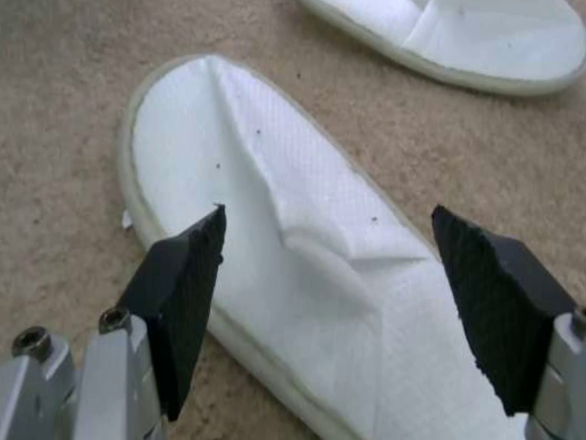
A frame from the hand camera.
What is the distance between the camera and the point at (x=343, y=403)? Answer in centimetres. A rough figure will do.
around 12 cm
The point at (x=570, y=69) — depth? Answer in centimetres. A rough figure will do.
around 25 cm
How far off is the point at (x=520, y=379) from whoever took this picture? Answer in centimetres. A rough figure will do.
around 9 cm
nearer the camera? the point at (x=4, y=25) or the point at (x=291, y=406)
the point at (x=291, y=406)
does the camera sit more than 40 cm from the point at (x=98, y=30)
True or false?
false
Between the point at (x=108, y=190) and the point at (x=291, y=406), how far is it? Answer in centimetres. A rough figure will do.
around 11 cm
